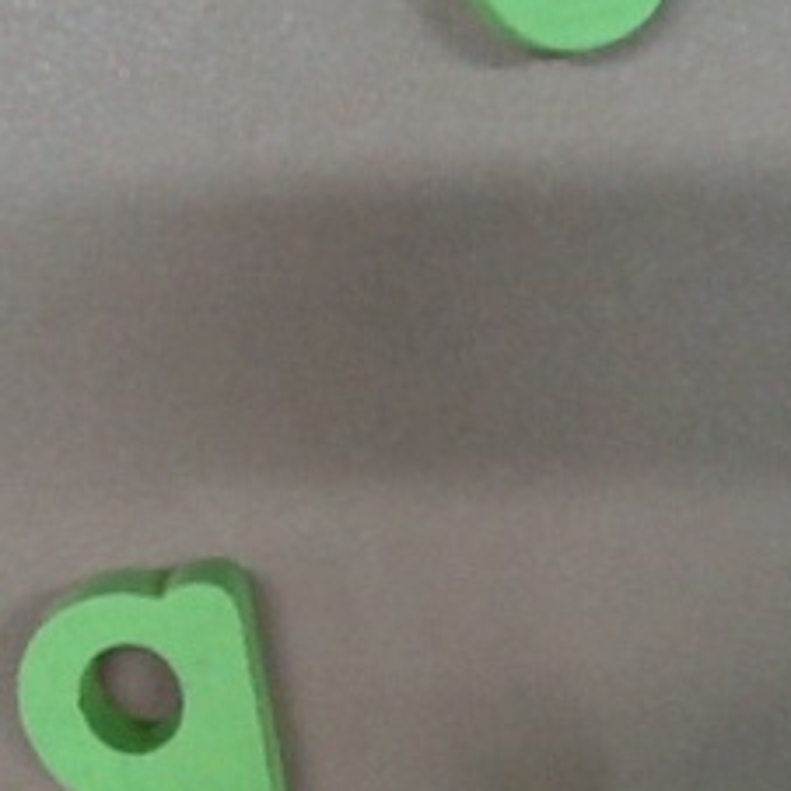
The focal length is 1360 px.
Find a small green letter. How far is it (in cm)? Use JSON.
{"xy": [215, 757], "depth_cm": 13.9}
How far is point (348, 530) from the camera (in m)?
0.141
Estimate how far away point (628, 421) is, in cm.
13.8
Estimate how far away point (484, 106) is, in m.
0.131
